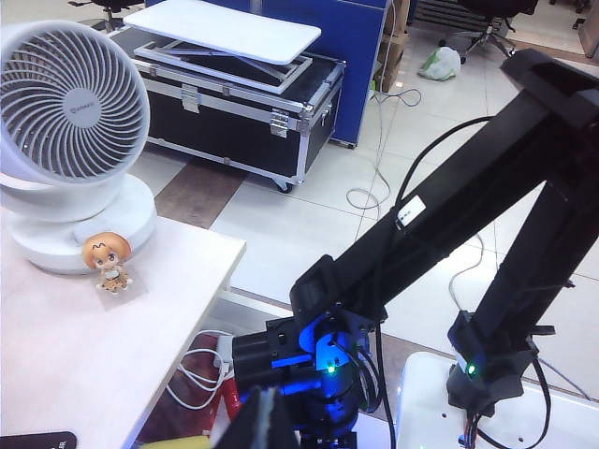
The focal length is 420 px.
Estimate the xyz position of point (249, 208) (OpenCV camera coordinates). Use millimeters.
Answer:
(-261, -79, 1909)

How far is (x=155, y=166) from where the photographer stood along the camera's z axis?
2.067 meters

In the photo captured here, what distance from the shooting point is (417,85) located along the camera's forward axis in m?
3.076

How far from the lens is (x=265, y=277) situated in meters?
1.619

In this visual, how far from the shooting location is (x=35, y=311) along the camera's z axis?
0.574 metres

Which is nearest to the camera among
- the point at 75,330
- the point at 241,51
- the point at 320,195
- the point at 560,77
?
the point at 560,77

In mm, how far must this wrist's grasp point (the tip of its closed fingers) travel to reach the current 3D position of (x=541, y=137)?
255

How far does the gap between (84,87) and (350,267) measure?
399 mm

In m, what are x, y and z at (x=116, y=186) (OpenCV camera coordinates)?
(-0.300, -0.061, 0.670)

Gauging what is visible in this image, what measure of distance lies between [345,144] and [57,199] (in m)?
1.880

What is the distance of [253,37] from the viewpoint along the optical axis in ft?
5.759

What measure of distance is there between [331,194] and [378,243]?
1724mm

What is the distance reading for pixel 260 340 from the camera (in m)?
0.387

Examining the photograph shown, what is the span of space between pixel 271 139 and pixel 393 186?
695 mm

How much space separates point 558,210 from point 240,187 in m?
1.765

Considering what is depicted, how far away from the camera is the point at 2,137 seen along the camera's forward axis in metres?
0.451

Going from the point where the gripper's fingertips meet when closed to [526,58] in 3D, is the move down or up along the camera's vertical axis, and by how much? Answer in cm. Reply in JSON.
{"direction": "up", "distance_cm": 15.4}

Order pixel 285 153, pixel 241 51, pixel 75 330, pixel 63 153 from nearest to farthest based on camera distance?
pixel 63 153 < pixel 75 330 < pixel 241 51 < pixel 285 153

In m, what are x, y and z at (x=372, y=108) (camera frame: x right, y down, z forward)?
(0.423, -0.761, 2.750)

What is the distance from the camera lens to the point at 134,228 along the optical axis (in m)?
0.639

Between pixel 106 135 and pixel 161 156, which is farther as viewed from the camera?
pixel 161 156

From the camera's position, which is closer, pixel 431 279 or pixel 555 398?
pixel 555 398

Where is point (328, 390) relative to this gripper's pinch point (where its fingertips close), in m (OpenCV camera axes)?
(0.028, 0.117, 0.304)

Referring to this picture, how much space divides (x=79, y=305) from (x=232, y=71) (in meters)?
1.391

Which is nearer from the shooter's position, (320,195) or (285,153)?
(285,153)

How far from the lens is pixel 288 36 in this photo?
1802 millimetres

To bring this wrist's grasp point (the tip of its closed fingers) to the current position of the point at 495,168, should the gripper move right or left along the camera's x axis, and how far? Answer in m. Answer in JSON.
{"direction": "right", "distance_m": 0.134}
